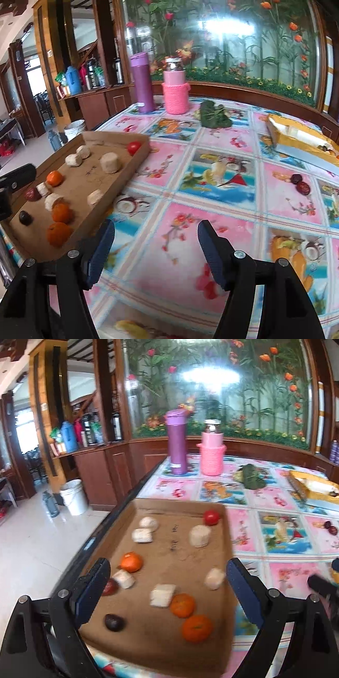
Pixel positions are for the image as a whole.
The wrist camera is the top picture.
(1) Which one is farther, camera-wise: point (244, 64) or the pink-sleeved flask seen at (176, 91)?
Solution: My answer is point (244, 64).
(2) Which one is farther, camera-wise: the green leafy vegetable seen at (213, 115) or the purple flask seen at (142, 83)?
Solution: My answer is the purple flask.
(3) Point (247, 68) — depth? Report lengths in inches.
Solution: Depth: 40.2 in.
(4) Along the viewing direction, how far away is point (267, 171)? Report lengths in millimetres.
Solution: 271 mm from the camera.
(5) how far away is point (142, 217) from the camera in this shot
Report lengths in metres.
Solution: Approximately 0.209 m.
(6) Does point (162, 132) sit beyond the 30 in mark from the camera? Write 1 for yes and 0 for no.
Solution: 0
